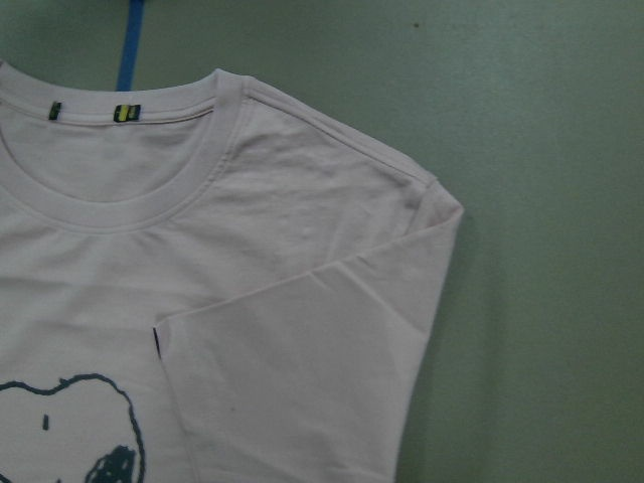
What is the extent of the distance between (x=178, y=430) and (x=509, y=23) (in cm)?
31.7

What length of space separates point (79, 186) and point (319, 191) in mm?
154

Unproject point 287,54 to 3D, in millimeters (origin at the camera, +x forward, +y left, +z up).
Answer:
(300, 23, 119)

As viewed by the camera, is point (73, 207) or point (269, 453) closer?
point (269, 453)

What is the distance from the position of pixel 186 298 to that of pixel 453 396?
165mm

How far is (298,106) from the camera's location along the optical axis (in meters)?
0.291

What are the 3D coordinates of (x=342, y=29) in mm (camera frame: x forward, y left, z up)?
(299, -12, 135)

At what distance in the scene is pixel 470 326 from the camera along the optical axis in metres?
0.265

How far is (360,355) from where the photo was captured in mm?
265

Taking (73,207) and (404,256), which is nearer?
(404,256)

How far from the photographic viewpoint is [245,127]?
293 millimetres

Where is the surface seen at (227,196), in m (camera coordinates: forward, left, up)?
(0.288, 0.059, 0.027)

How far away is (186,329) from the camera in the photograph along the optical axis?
0.911 ft

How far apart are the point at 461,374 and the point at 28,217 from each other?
284 mm

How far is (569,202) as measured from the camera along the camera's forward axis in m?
0.271

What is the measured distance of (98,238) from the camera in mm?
291

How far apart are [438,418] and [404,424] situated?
0.019 meters

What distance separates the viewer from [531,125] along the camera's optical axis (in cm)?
27.9

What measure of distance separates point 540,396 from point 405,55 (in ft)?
0.712

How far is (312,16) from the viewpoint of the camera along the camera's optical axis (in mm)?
302
